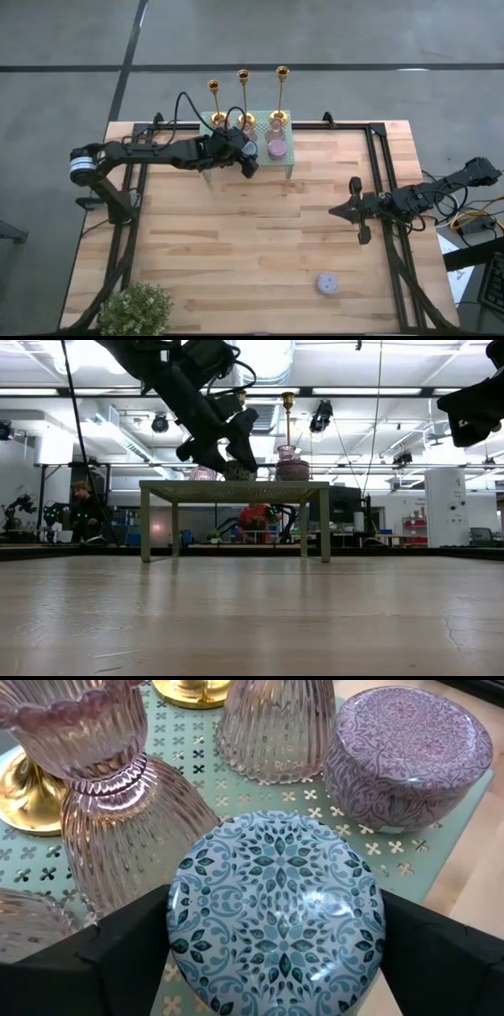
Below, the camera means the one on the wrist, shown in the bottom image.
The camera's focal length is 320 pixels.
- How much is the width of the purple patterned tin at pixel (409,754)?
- 5.4 cm wide.
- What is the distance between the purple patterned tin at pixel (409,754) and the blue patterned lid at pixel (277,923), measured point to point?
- The distance is about 8.2 cm.
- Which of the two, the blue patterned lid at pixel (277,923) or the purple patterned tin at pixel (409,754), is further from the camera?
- The purple patterned tin lies farther out.
